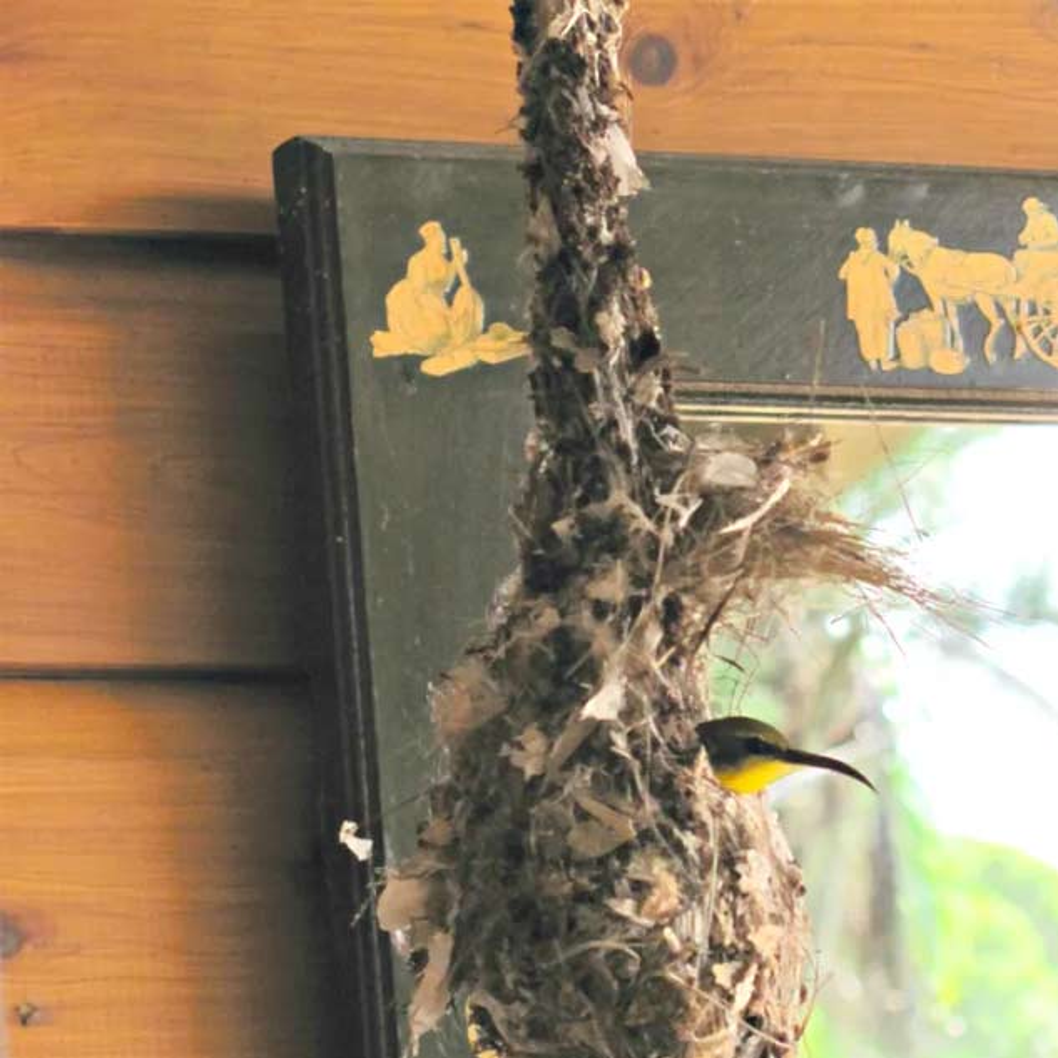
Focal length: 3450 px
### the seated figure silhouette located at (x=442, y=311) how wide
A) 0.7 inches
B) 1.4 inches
B

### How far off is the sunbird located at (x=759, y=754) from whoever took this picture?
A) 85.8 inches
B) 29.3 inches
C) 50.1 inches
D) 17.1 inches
B

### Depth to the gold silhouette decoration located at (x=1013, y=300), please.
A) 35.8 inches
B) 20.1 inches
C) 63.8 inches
A

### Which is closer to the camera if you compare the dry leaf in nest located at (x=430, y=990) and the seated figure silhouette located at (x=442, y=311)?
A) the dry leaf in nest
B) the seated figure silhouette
A

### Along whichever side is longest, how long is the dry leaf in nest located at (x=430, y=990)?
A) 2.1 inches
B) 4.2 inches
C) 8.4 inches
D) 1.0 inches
D

